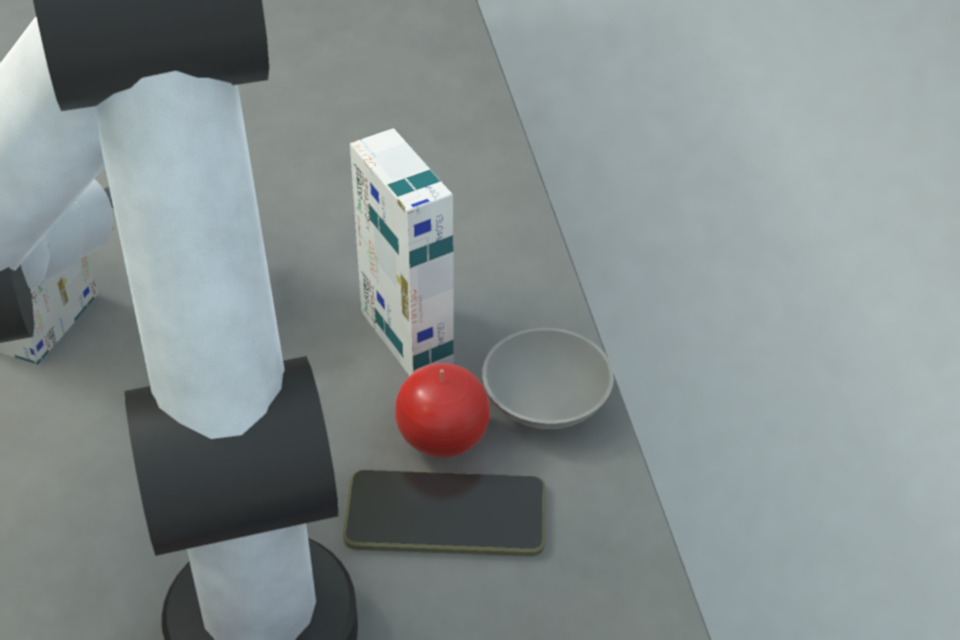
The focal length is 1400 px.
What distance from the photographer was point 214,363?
2.473 ft

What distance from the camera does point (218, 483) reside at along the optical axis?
76.9 centimetres

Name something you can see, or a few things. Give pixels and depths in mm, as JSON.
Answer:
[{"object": "phone", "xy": [445, 513], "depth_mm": 1013}, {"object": "bowl", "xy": [547, 377], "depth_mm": 1116}]

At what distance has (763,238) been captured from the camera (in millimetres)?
2252

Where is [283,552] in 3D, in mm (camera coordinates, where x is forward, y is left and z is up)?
(841, 118, -140)

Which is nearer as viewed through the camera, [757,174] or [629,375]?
[629,375]

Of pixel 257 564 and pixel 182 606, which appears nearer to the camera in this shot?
pixel 257 564

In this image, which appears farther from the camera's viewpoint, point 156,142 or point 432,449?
point 432,449

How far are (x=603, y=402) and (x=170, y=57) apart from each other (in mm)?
490

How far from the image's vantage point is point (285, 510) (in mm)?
788

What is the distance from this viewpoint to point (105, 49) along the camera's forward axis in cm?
67.0

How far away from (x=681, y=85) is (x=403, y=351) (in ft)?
5.154

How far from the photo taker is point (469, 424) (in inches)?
40.29

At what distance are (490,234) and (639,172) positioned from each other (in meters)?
1.168

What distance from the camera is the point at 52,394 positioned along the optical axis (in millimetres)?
1103

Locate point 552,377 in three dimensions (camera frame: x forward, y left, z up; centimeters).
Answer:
(111.6, -5.8, -4.6)

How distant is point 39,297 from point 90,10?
48.7 centimetres

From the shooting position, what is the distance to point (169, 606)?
92.2 cm
